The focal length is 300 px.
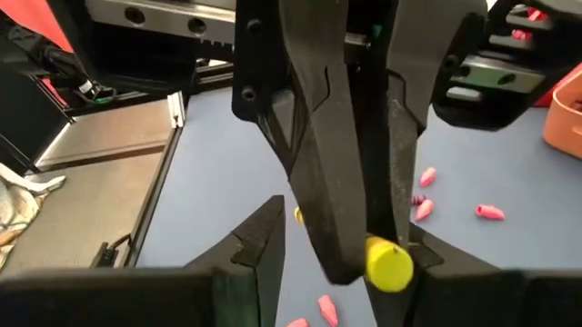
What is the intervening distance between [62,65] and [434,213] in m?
0.674

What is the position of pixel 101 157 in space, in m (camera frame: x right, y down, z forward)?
(-1.263, -0.038, 1.962)

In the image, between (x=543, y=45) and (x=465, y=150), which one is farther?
(x=465, y=150)

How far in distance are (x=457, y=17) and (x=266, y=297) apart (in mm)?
90

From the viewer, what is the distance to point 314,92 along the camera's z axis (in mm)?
71

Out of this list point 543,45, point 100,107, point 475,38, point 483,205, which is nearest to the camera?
point 475,38

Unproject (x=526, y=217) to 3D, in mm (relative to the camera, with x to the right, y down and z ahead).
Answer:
(237, 54, 292)

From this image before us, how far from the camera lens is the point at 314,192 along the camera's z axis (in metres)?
0.072

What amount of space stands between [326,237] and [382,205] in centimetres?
1.5

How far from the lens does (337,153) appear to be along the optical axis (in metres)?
0.067

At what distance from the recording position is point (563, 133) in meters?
0.323

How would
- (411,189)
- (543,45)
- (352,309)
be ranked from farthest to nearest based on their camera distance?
(352,309), (543,45), (411,189)

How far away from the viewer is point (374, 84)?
8.5 centimetres

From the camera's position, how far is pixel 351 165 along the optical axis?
0.067 m

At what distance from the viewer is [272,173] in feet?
1.312

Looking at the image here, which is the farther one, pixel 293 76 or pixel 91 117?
pixel 91 117

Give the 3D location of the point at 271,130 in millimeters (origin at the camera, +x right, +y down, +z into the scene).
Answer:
(-7, -12, 106)

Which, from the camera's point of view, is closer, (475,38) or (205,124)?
(475,38)

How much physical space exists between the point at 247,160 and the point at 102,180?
172.7cm

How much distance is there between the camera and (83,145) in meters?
2.115

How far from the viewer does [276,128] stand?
0.329 feet

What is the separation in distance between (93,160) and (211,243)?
2.021 metres

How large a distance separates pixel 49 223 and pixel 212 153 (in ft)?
5.483
